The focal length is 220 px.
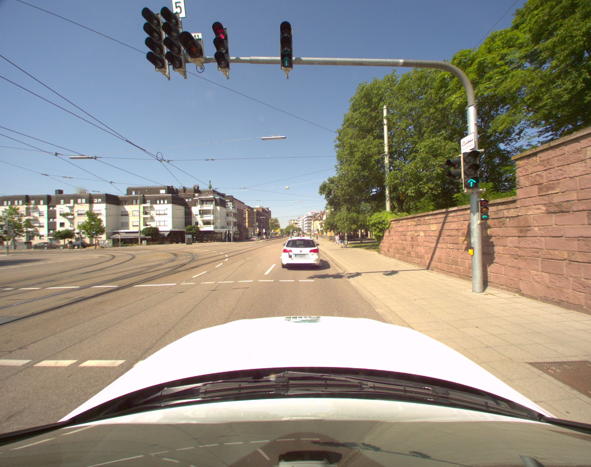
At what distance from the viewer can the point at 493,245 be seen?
213 inches

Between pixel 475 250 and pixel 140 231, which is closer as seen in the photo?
pixel 475 250

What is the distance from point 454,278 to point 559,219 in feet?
9.40

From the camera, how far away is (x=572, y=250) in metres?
3.76

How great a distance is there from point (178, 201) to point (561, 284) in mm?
67440

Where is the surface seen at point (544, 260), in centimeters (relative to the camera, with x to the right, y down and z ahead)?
(464, 52, 419)

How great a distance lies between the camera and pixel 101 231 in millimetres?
44716

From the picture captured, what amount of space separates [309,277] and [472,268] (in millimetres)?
4765

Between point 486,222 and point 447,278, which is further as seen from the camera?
point 447,278

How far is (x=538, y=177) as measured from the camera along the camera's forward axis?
4259mm

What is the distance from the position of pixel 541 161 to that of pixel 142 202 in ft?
224

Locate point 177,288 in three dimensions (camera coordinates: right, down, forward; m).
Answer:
(-3.70, 1.69, 6.73)

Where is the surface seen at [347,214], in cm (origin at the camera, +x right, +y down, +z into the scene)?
(643, -229, 2956)

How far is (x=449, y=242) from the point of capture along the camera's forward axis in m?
7.03

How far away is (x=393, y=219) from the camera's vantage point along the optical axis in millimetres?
11215

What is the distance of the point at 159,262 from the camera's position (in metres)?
14.4

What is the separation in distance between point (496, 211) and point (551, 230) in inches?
50.2

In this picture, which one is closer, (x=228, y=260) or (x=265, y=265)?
(x=265, y=265)

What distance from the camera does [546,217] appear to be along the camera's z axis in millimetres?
4132

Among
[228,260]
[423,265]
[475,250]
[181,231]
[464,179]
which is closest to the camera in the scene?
[464,179]

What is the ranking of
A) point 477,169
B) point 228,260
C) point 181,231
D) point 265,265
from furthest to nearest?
point 181,231 > point 477,169 > point 228,260 > point 265,265

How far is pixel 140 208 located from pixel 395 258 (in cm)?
6347

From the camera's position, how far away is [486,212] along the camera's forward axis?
18.1ft
